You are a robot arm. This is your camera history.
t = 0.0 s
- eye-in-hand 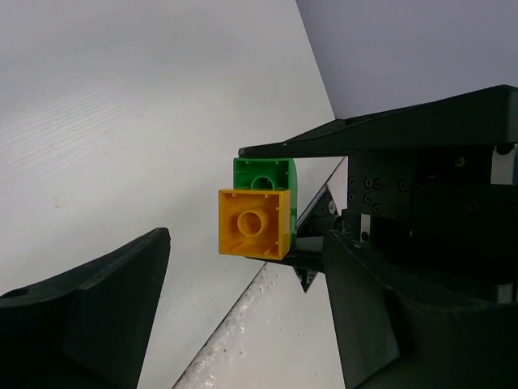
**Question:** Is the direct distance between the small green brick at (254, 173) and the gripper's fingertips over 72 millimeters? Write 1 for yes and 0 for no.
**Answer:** 0

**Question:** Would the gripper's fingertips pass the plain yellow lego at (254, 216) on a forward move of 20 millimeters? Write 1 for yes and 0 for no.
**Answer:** 1

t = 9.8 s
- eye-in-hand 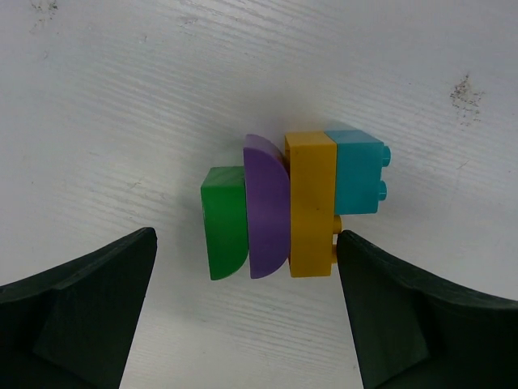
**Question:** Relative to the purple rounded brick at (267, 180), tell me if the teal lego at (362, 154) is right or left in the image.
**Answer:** Right

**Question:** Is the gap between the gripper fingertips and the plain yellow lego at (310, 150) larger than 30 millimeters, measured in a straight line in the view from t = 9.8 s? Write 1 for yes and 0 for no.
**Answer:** 1

